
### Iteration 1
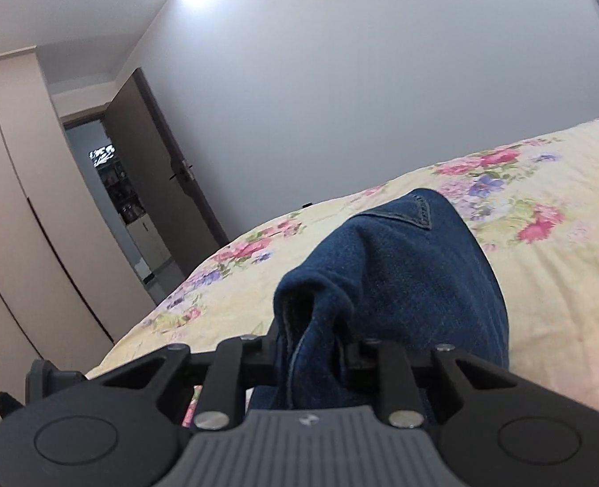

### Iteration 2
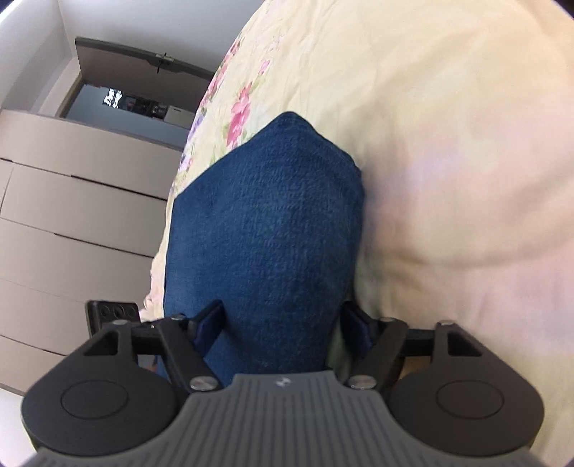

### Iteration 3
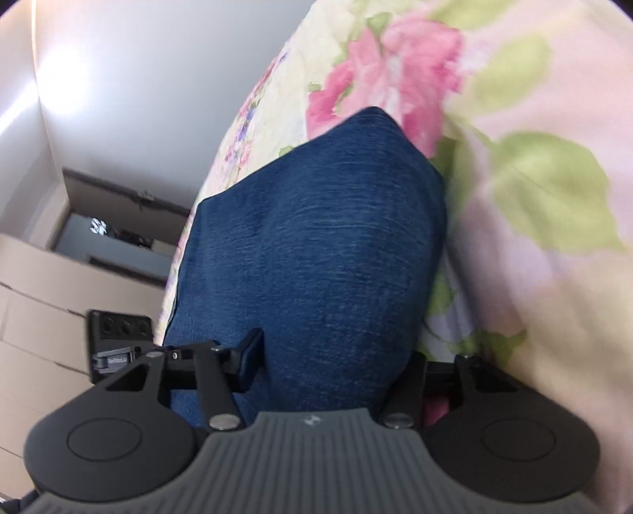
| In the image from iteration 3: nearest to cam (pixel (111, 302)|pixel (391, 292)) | Pixel (391, 292). |
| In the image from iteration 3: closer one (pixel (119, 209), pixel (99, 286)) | Pixel (99, 286). |
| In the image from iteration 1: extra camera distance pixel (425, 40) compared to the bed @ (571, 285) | 1.36 m. |
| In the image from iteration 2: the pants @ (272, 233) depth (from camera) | 0.11 m. |
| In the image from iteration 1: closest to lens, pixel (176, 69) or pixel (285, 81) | Pixel (285, 81). |
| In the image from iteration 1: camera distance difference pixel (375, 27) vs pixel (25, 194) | 0.25 m. |
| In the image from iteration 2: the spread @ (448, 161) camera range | 0.11 m. |
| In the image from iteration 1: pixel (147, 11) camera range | 2.29 m. |
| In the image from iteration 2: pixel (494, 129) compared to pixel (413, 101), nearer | Pixel (494, 129). |
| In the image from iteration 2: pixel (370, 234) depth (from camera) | 0.15 m. |
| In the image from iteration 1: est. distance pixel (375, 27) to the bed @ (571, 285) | 2.04 m. |
